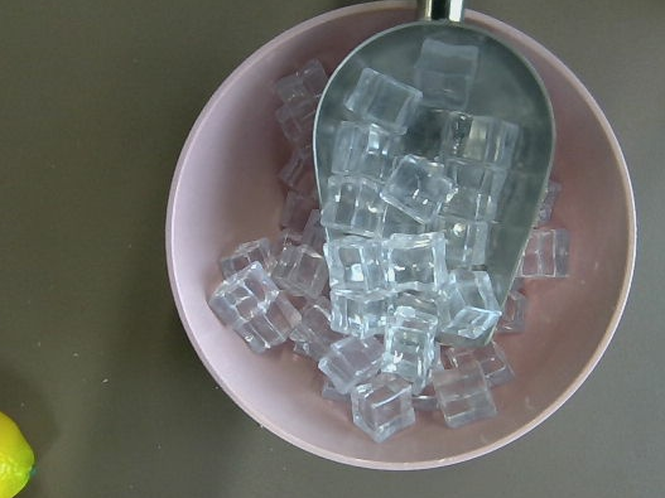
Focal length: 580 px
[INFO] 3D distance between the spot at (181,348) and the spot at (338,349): 122 mm
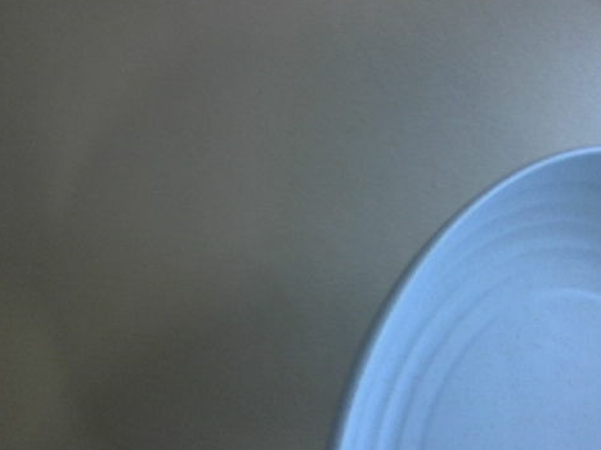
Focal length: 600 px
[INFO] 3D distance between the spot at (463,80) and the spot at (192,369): 180 mm
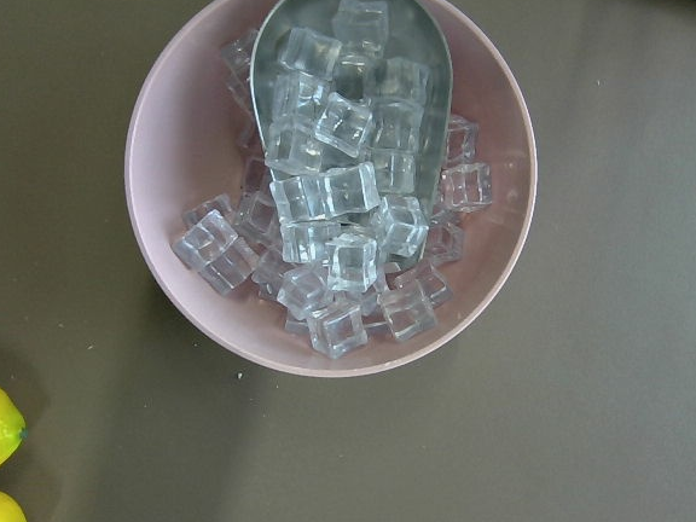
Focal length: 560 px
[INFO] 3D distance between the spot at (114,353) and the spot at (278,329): 127 mm
